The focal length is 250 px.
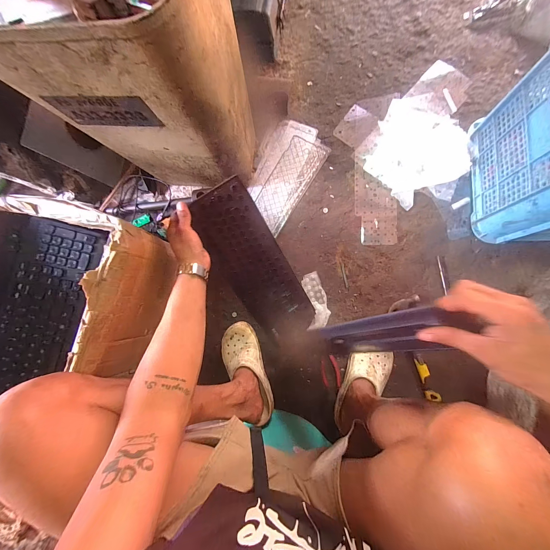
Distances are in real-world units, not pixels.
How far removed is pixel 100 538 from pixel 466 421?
309 millimetres

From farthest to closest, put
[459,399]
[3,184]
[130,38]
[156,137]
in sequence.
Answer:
[3,184] > [459,399] > [156,137] > [130,38]

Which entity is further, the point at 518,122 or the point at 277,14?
the point at 277,14

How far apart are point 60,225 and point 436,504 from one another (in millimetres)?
691

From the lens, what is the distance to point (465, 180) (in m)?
0.671

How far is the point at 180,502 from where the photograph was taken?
0.343 metres

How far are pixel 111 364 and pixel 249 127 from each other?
61.0 centimetres

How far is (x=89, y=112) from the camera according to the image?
421mm

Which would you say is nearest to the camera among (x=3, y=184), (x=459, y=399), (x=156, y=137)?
(x=156, y=137)

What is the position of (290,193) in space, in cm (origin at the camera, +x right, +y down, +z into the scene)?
(4.6, -24.6, 73.8)

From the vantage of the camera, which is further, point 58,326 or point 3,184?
point 3,184

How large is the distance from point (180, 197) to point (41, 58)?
470 millimetres

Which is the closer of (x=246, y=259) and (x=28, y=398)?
(x=28, y=398)

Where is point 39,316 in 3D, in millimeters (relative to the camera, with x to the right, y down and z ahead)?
(-464, 81, 484)

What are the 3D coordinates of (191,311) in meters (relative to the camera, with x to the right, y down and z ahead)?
(-0.137, 0.059, 0.403)

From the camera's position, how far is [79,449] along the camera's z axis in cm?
29.2

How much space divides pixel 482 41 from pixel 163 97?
0.896 metres

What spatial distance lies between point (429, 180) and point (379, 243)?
217mm

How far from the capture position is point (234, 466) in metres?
0.413

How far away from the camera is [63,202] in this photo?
42.8 cm

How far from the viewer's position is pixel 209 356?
2.416 ft

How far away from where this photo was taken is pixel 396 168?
0.699 m

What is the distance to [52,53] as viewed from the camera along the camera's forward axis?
0.999ft
